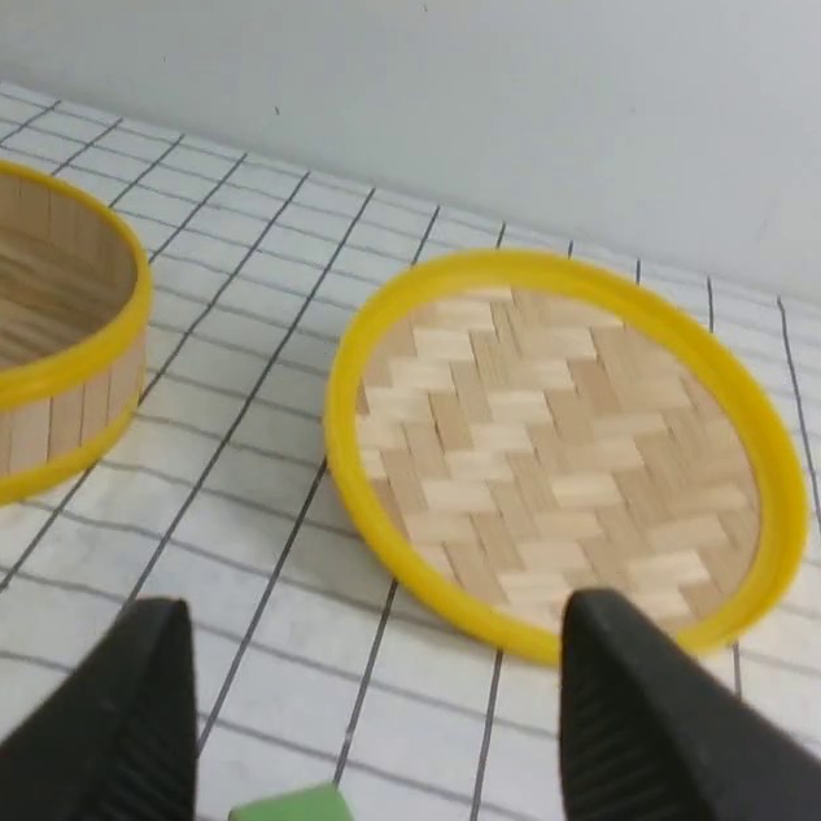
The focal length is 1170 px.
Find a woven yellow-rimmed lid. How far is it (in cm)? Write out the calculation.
Location: (559, 446)
Edges: (352, 325), (772, 604)
Size in the image = √((772 − 352)² + (604 − 325)²) = 504 px
Physical size ≈ 21.9 cm
Distance = focal length × physical size ÷ size in the image = 1170 × 21.9 ÷ 504 = 50.8 cm
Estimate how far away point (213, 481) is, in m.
0.531
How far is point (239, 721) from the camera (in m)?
0.420
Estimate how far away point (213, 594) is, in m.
0.471
